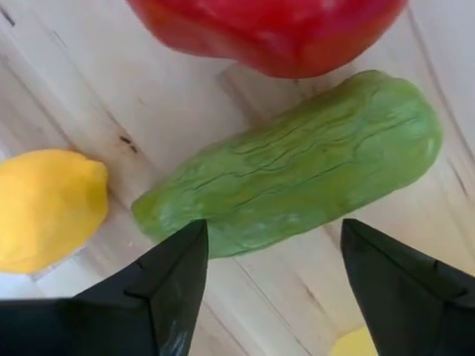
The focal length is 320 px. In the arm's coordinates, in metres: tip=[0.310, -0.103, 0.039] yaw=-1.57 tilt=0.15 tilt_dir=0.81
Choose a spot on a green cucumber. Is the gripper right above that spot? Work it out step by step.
Green cucumber: pixel (291, 169)
Spot straight below the gripper: (277, 222)
Gap right in the picture: about 0.004 m
Gap up in the picture: about 0.020 m
Picture right, in the arm's axes = (cos(yaw), sin(yaw)) = (cos(-1.57), sin(-1.57)) = (0.001, -1.000)
Picture up, in the arm's axes = (-sin(yaw), cos(yaw)) = (1.000, 0.001)
Move = gap right * picture right + gap up * picture up = 0.004 * (0.001, -1.000) + 0.020 * (1.000, 0.001) = (0.020, -0.004) m
New position = tip + move = (0.310, -0.103) + (0.020, -0.004) = (0.330, -0.107) m
Length of the move = sqrt(0.020^2 + (-0.004)^2) = 0.02040 m
Lined up (within 0.02 m)? 0.02040 >= 0.02, so no
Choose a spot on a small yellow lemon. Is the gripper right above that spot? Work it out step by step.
Small yellow lemon: pixel (29, 207)
Spot straight below the gripper: (277, 222)
Gap right in the picture: about -0.096 m
Gap up in the picture: about 0.004 m
Picture right, in the arm's axes = (cos(yaw), sin(yaw)) = (cos(-1.57), sin(-1.57)) = (0.001, -1.000)
Picture up, in the arm's axes = (-sin(yaw), cos(yaw)) = (1.000, 0.001)
Move = gap right * picture right + gap up * picture up = -0.096 * (0.001, -1.000) + 0.004 * (1.000, 0.001) = (0.004, 0.096) m
New position = tip + move = (0.310, -0.103) + (0.004, 0.096) = (0.314, -0.007) m
Length of the move = sqrt(0.004^2 + 0.096^2) = 0.096 m
Lined up (within 0.02 m)? 0.096 >= 0.02, so no
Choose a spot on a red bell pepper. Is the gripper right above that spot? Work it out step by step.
Red bell pepper: pixel (270, 24)
Spot straight below the gripper: (277, 222)
Gap right in the picture: about -0.003 m
Gap up in the picture: about 0.060 m
Picture right, in the arm's axes = (cos(yaw), sin(yaw)) = (cos(-1.57), sin(-1.57)) = (0.001, -1.000)
Picture up, in the arm's axes = (-sin(yaw), cos(yaw)) = (1.000, 0.001)
Move = gap right * picture right + gap up * picture up = -0.003 * (0.001, -1.000) + 0.060 * (1.000, 0.001) = (0.060, 0.003) m
New position = tip + move = (0.310, -0.103) + (0.060, 0.003) = (0.370, -0.100) m
Length of the move = sqrt(0.060^2 + 0.003^2) = 0.060 m
Lined up (within 0.02 m)? 0.060 >= 0.02, so no
